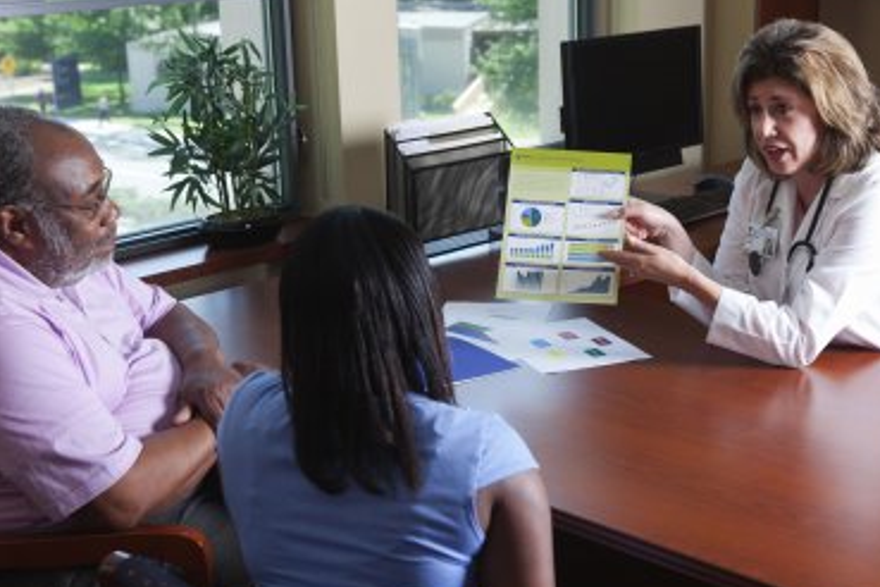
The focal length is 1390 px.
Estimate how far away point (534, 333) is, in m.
2.439
